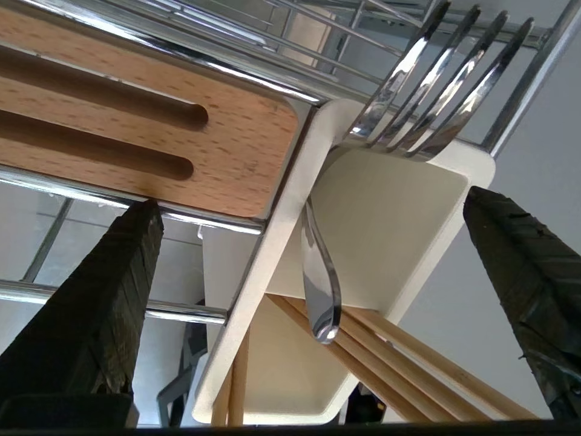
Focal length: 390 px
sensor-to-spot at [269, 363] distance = 209 millimeters
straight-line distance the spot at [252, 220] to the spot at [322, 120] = 45 millimeters
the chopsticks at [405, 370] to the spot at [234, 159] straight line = 112 millimeters
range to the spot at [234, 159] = 135 millimeters
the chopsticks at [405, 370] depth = 165 millimeters
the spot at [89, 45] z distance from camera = 110 millimeters
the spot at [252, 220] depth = 149 millimeters
